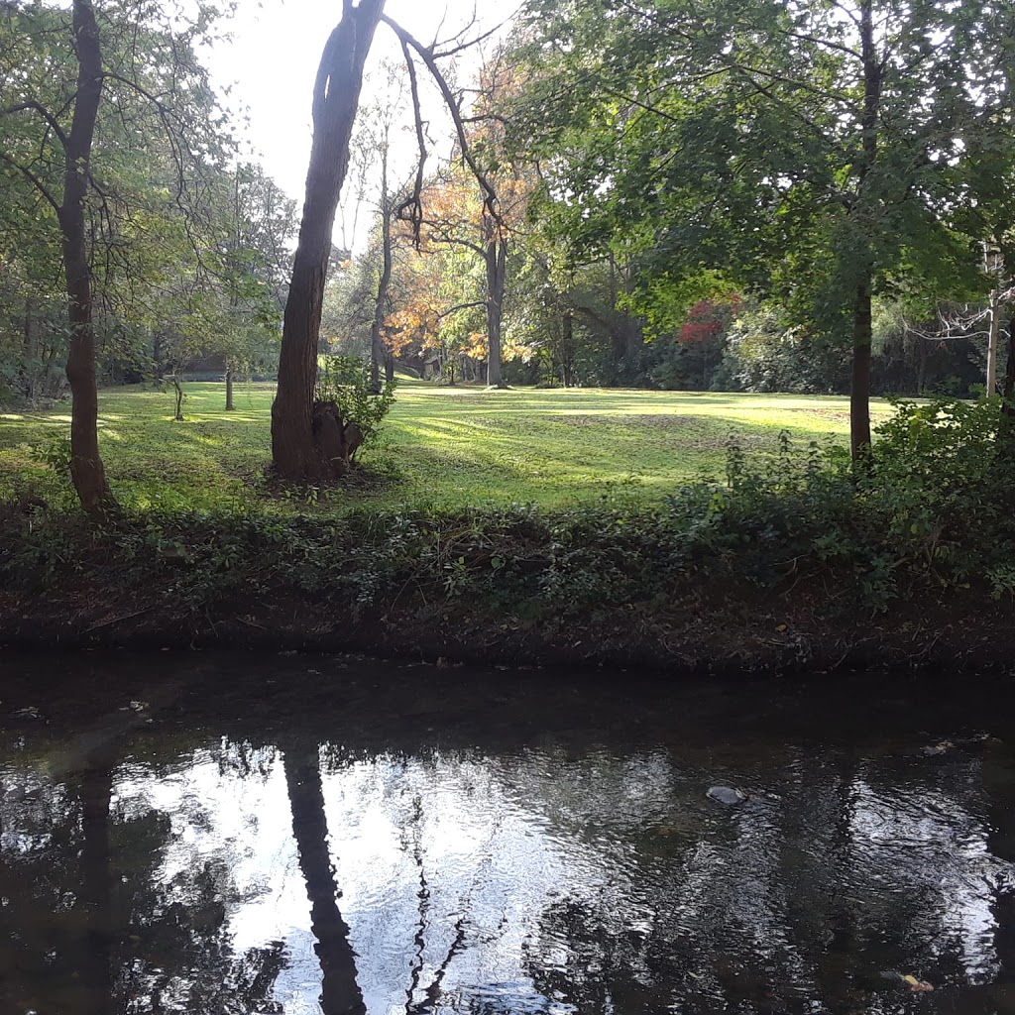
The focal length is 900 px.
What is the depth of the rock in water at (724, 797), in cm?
693.8
